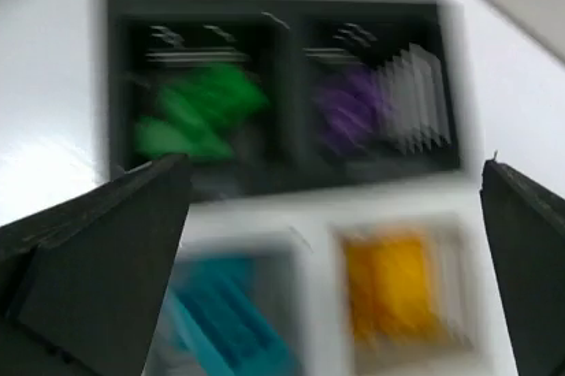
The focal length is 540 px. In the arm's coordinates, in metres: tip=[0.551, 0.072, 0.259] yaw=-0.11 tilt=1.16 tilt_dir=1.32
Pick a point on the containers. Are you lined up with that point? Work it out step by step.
Containers: at (285, 188)
Where the gripper would land if it went straight down: (262, 203)
Gap right in the image ≈ 0.011 m
Gap up in the image ≈ 0.008 m
Image right, in the arm's axes = (cos(yaw), sin(yaw)) = (cos(-0.11), sin(-0.11)) = (0.994, -0.110)
Image up, in the arm's axes = (-sin(yaw), cos(yaw)) = (0.110, 0.994)
Move = gap right × image right + gap up × image up = 0.011 × (0.994, -0.110) + 0.008 × (0.110, 0.994) = (0.012, 0.007) m
Goal = tip + move = (0.551, 0.072) + (0.012, 0.007) = (0.563, 0.079) m
Distance to move = √(0.012² + 0.007²) = 0.014 m
Lined up (within 0.02 m)? 0.014 < 0.02, so yes
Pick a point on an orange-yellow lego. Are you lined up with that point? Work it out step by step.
Orange-yellow lego: at (396, 283)
Where the gripper would land if it went straight down: (262, 203)
Gap right in the image ≈ 0.092 m
Gap up in the image ≈ -0.040 m
Image right, in the arm's axes = (cos(yaw), sin(yaw)) = (cos(-0.11), sin(-0.11)) = (0.994, -0.110)
Image up, in the arm's axes = (-sin(yaw), cos(yaw)) = (0.110, 0.994)
Move = gap right × image right + gap up × image up = 0.092 × (0.994, -0.110) + (-0.040) × (0.110, 0.994) = (0.087, -0.050) m
Goal = tip + move = (0.551, 0.072) + (0.087, -0.050) = (0.638, 0.022) m
Distance to move = √(0.087² + (-0.050)²) = 0.100 m
Lined up (within 0.02 m)? 0.100 ≥ 0.02, so no
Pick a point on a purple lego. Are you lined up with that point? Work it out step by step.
Purple lego: at (350, 111)
Where the gripper would land if it went straight down: (262, 203)
Gap right in the image ≈ 0.065 m
Gap up in the image ≈ 0.068 m
Image right, in the arm's axes = (cos(yaw), sin(yaw)) = (cos(-0.11), sin(-0.11)) = (0.994, -0.110)
Image up, in the arm's axes = (-sin(yaw), cos(yaw)) = (0.110, 0.994)
Move = gap right × image right + gap up × image up = 0.065 × (0.994, -0.110) + 0.068 × (0.110, 0.994) = (0.072, 0.060) m
Goal = tip + move = (0.551, 0.072) + (0.072, 0.060) = (0.623, 0.132) m
Distance to move = √(0.072² + 0.060²) = 0.094 m
Lined up (within 0.02 m)? 0.094 ≥ 0.02, so no
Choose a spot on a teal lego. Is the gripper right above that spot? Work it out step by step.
Teal lego: at (225, 330)
Where the gripper would land if it went straight down: (262, 203)
Gap right in the image ≈ -0.012 m
Gap up in the image ≈ -0.060 m
Image right, in the arm's axes = (cos(yaw), sin(yaw)) = (cos(-0.11), sin(-0.11)) = (0.994, -0.110)
Image up, in the arm's axes = (-sin(yaw), cos(yaw)) = (0.110, 0.994)
Move = gap right × image right + gap up × image up = -0.012 × (0.994, -0.110) + (-0.060) × (0.110, 0.994) = (-0.019, -0.058) m
Goal = tip + move = (0.551, 0.072) + (-0.019, -0.058) = (0.532, 0.014) m
Distance to move = √((-0.019)² + (-0.058)²) = 0.061 m
Lined up (within 0.02 m)? 0.061 ≥ 0.02, so no
